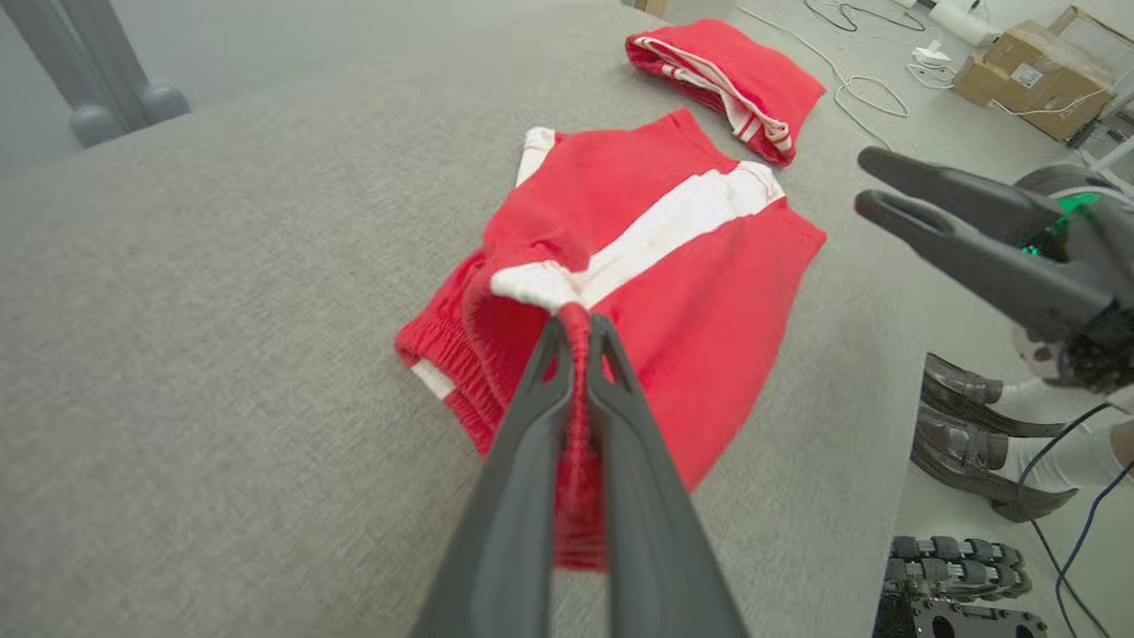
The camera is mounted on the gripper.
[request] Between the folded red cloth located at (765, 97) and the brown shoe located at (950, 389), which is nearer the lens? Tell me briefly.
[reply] The closer one is the folded red cloth.
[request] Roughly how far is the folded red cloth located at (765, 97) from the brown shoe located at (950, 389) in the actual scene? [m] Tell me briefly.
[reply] They're about 0.629 meters apart.
